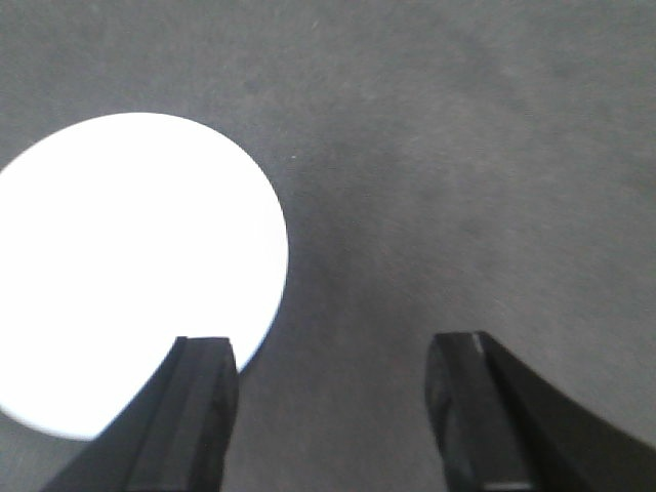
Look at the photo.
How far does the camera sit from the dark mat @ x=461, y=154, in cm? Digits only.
34.0

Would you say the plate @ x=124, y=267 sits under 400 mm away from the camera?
yes

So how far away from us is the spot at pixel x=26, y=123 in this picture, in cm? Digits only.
33.6

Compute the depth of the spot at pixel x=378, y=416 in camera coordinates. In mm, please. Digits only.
278

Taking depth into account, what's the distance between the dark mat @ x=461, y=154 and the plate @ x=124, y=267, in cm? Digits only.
22.5

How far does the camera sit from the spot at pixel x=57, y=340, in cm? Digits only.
28.0

